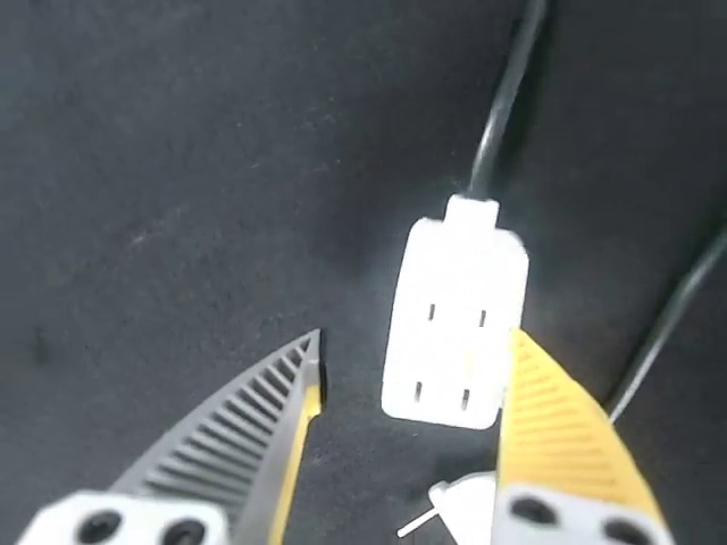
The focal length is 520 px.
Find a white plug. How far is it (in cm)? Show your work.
Position in the image: (462, 277)
Opposite edges: (440, 422), (473, 200)
Apparent span = sqrt((473 - 440)^2 + (422 - 200)^2) = 224 px
True span: about 5.3 cm
Distance from the camera = focal length * true span / apparent span = 520 * 5.3 / 224 = 12.3 cm
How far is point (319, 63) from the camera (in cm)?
12.4
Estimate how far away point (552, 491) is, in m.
0.071
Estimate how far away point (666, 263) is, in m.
0.131
